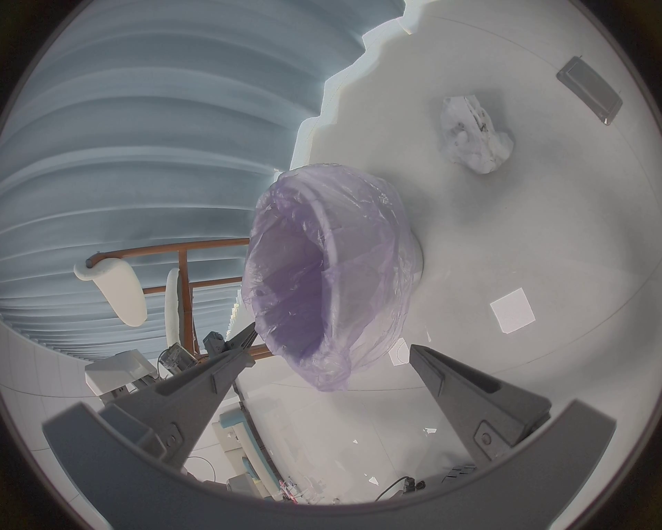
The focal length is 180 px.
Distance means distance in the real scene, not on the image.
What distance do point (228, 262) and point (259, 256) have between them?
78.8cm

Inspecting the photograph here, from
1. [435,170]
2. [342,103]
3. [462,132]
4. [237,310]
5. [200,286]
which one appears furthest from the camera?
[237,310]

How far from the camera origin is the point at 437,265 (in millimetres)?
286

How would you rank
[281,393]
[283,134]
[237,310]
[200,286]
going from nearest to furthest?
[283,134]
[200,286]
[281,393]
[237,310]

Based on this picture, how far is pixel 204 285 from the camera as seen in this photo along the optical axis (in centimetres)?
76.4

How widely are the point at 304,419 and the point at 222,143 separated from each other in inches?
47.95

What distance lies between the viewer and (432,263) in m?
0.292

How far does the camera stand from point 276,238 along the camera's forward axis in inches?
9.96

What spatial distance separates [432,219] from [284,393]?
111.9cm

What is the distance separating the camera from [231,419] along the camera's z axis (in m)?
2.350

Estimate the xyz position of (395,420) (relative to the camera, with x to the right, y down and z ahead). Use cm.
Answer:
(17.2, 40.2, 35.6)

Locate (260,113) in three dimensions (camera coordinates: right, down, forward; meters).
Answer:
(-0.204, -0.455, 0.412)

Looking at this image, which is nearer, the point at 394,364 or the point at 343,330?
the point at 343,330

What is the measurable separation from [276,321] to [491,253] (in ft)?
1.118

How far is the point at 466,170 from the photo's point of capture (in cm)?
21.8

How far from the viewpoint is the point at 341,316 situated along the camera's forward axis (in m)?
0.129

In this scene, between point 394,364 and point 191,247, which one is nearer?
point 394,364

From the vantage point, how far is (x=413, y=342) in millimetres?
328

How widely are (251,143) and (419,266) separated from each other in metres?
0.570

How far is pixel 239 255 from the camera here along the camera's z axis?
0.896m

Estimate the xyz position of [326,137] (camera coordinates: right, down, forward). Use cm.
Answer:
(-0.9, -37.5, 45.3)

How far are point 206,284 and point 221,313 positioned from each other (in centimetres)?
98.6

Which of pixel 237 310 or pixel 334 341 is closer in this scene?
pixel 334 341
